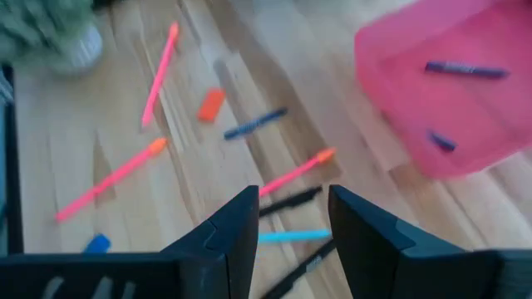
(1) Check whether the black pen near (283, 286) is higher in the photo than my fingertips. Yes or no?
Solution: no
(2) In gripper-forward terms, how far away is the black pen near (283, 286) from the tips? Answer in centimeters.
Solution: 11.5
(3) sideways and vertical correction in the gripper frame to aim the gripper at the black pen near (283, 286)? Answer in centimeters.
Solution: 0.2 to the right, 17.4 down
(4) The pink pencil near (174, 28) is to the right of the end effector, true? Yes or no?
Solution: no
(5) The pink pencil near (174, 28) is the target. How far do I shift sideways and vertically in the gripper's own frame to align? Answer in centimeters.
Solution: 16.6 to the left, 8.8 up
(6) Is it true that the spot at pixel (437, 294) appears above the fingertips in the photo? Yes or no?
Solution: no
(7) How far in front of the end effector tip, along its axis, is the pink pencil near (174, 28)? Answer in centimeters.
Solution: 37.5
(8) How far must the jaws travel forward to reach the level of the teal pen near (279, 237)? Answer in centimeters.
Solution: 14.9
